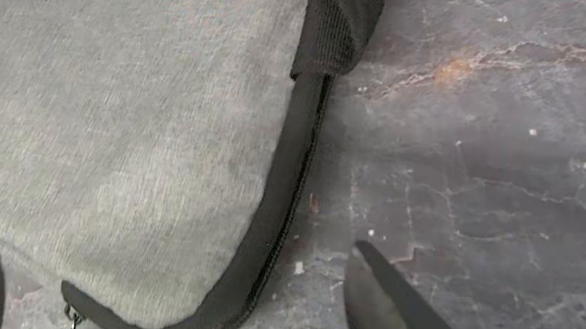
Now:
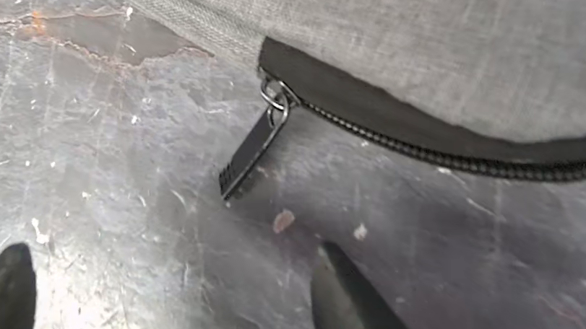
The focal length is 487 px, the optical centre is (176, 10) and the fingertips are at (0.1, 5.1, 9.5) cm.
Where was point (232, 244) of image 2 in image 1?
out of view
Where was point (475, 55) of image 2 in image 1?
[136, 282]
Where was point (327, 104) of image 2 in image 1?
[88, 319]
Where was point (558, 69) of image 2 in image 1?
[166, 286]
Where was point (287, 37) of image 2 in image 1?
[68, 279]
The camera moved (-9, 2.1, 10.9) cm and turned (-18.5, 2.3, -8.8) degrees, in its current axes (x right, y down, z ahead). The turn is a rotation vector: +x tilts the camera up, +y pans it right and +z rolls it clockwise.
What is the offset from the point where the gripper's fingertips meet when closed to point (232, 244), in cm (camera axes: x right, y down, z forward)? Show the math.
Same point in image 1: out of view, so can't triangulate
Depth: about 13.2 cm
Right of the camera: about 1.5 cm
Down from the camera: about 5.9 cm
Offset = (right, down, depth) - fingertips = (1.5, 5.9, 13.2) - (0.1, 5.1, 9.5) = (1.4, 0.8, 3.7) cm
Between the fingers? no
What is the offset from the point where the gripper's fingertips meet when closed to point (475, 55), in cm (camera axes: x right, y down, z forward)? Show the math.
Same point in image 1: (136, 282)
Lens distortion: small
Corrected for the turn = (136, 282) rotated by (18.5, -2.3, 8.8) degrees = (96, 94)
Disparity in x = 96 - 475 = -379 px
Pixels from centre = 96 - 176 = -80 px
Depth = (focal length * move right - pixels from centre * move ahead) / disparity = (487 * (-9) - (-80) * 10.9) / (-379) = (-4383 - (-872)) / (-379) = -3511 / (-379) = 9.3 cm
Right of the camera = (x - centre x) * depth / focal length = (475 - 176) * 9.3 / 487 = 5.7 cm
Down from the camera = (y - centre y) * depth / focal length = (55 - 10) * 9.3 / 487 = 0.9 cm
Offset = (right, down, depth) - fingertips = (5.7, 0.9, 9.3) - (0.1, 5.1, 9.5) = (5.6, -4.2, -0.2) cm
Between the fingers? no
